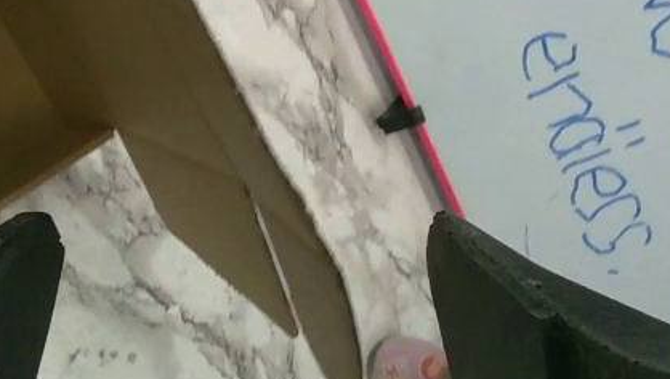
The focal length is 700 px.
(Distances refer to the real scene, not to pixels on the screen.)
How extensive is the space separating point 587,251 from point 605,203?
42mm

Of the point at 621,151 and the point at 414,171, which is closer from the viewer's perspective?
the point at 621,151

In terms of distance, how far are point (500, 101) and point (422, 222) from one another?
0.115m

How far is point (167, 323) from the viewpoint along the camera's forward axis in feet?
1.392

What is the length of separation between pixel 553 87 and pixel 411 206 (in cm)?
13.7

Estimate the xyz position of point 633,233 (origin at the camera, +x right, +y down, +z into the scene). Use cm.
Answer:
(22.0, 3.2, 54.2)

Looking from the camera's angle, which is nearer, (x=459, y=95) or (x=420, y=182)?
(x=459, y=95)

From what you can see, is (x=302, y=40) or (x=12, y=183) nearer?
(x=12, y=183)

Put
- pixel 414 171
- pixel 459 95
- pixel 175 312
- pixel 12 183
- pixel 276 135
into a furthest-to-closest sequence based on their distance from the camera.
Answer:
1. pixel 414 171
2. pixel 459 95
3. pixel 276 135
4. pixel 175 312
5. pixel 12 183

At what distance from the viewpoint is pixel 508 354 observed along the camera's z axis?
0.338ft

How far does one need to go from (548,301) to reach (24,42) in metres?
0.328

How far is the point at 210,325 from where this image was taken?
0.443 metres

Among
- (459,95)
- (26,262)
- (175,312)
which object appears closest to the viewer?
(26,262)

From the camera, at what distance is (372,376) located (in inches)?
20.62

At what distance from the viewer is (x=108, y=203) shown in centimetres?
39.6

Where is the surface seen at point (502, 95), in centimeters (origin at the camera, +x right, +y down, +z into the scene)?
(11.8, -6.7, 50.4)

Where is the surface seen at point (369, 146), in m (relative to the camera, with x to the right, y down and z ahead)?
(0.024, -0.032, 0.523)

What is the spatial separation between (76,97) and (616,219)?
15.59 inches

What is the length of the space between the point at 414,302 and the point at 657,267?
183mm

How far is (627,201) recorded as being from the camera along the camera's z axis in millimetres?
532

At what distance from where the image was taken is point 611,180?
1.724ft

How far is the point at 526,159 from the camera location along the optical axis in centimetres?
52.4

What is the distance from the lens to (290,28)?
0.473 metres
